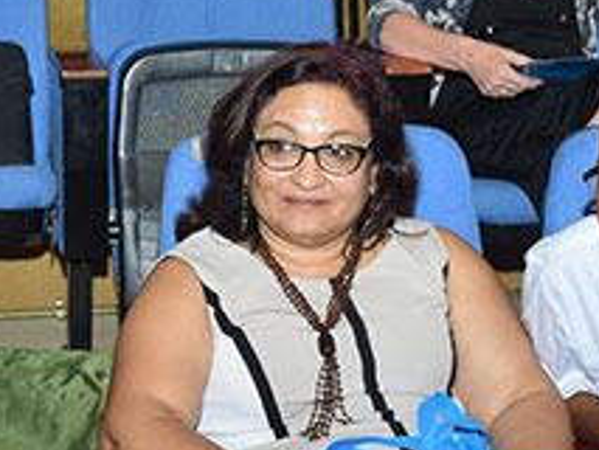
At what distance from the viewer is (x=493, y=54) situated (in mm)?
3333

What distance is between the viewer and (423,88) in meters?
3.41

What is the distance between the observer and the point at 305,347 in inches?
84.2

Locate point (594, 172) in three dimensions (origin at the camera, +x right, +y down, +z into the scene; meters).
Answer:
(0.41, -0.07, 2.27)

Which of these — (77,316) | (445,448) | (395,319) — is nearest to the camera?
(445,448)

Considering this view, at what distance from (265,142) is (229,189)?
0.11 m

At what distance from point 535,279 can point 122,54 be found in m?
1.26

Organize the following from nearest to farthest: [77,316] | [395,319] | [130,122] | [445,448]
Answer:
[445,448], [395,319], [130,122], [77,316]

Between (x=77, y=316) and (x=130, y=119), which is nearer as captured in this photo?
(x=130, y=119)

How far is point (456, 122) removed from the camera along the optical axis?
3466mm

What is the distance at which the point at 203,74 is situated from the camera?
312 cm

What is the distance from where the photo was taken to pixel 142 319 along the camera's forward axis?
6.82ft

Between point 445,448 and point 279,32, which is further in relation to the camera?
point 279,32

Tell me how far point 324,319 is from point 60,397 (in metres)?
1.42

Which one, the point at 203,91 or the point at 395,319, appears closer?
the point at 395,319

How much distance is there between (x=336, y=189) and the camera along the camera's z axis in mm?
2136

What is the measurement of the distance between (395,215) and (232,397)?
1.24 feet

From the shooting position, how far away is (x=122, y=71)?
3132 mm

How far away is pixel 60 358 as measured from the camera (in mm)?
3594

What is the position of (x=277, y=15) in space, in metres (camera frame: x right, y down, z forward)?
(-0.05, -0.50, 3.89)

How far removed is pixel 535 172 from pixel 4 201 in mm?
1109

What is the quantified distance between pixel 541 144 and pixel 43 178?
1.05 m

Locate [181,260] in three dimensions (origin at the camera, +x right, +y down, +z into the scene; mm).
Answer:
(-157, 47, 2151)
